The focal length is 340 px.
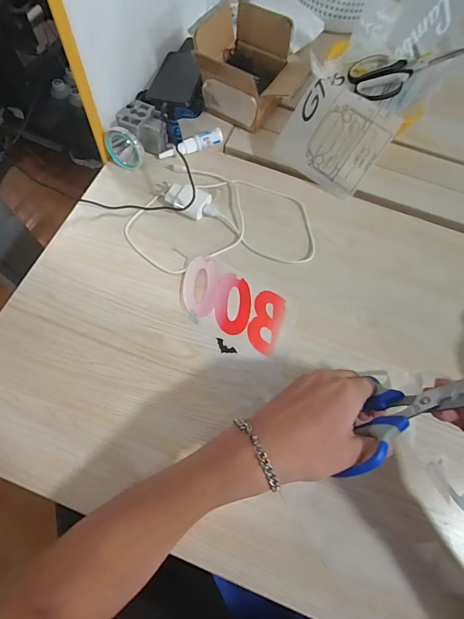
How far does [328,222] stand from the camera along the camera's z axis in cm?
51.6

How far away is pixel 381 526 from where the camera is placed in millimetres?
370

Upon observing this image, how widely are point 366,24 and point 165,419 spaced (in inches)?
26.73

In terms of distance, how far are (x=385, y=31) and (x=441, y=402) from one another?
603 millimetres

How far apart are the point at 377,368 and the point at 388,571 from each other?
0.701 feet

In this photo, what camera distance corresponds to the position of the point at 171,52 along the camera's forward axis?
59.9cm

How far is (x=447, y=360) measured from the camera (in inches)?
17.40

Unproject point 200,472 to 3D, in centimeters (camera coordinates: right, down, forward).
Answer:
(-2.6, 13.4, 28.1)

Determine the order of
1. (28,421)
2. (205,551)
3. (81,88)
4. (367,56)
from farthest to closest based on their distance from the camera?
(367,56) > (81,88) > (28,421) > (205,551)

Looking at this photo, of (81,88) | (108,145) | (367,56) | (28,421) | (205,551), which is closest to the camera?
(205,551)

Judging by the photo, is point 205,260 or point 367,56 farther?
point 367,56

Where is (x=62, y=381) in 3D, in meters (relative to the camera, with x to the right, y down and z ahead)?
(-0.199, 0.085, 0.402)

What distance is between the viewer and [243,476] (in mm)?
266

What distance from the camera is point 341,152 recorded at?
0.509 m

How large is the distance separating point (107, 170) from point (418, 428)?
22.03 inches

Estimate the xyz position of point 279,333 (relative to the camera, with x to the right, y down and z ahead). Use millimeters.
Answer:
(62, 31, 442)

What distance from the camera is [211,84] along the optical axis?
1.767ft

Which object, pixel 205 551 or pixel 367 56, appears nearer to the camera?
pixel 205 551

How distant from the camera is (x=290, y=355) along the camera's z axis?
0.433 m

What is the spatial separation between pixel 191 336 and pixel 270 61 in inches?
18.47

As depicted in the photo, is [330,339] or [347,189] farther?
[347,189]

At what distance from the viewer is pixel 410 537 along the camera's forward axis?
0.370 m

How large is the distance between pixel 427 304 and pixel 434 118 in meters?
0.459
